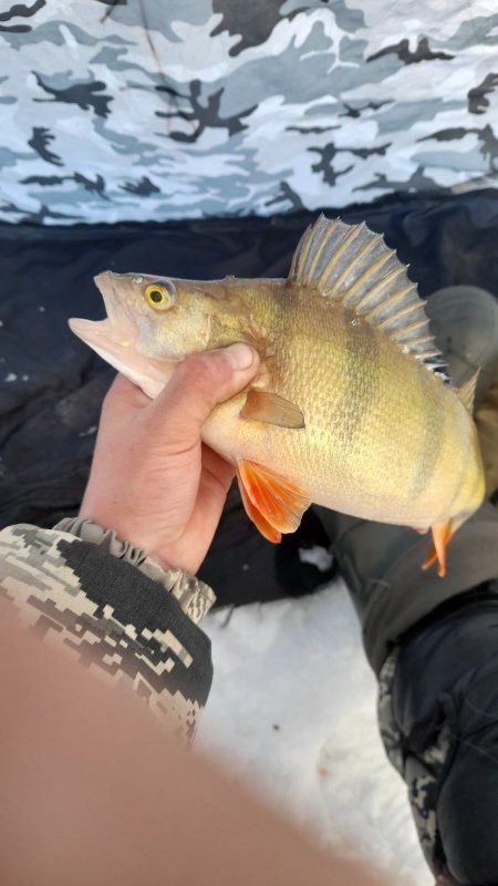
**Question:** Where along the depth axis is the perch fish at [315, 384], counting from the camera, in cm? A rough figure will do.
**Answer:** ~42 cm.

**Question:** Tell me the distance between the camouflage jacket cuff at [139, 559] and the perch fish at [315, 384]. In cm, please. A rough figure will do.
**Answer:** ~14 cm.

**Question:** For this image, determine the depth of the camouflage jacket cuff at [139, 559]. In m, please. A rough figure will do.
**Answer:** ~0.45 m.

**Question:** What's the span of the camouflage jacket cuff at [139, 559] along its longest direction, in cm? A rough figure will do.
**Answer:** ~10 cm.

